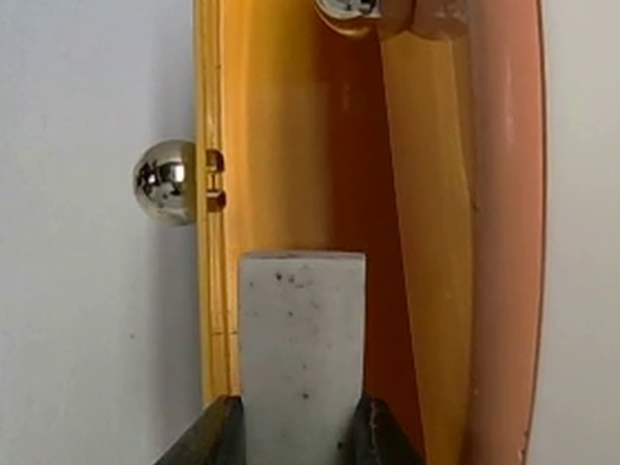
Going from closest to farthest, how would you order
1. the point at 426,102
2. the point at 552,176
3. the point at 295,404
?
the point at 552,176, the point at 295,404, the point at 426,102

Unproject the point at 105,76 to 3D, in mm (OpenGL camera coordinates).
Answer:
(-95, 71, -414)

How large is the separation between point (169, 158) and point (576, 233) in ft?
0.439

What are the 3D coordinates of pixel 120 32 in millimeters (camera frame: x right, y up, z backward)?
(-89, 94, -426)

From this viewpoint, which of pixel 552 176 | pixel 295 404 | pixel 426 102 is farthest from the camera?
pixel 426 102

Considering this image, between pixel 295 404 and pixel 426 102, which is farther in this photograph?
pixel 426 102

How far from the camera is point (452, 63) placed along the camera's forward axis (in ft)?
0.462

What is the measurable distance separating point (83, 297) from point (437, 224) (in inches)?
9.68

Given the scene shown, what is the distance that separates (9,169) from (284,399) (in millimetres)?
291

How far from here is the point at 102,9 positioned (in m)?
0.431

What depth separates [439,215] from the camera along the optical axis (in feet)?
0.495

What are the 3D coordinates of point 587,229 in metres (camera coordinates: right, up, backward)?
(0.037, 0.000, -0.114)

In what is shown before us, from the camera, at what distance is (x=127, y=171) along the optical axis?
392 mm

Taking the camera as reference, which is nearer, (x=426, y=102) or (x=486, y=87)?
(x=486, y=87)

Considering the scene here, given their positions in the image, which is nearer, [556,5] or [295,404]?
[556,5]

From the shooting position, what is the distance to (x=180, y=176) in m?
0.224

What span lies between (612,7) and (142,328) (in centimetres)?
27.5

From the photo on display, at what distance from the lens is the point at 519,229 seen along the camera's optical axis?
115 mm

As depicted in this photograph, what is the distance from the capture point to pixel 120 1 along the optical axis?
434 mm

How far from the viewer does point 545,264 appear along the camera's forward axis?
114 millimetres

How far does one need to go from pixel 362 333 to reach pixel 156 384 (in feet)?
0.748

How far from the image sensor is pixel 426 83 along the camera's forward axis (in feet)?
0.528

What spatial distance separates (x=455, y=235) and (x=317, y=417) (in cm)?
3.6
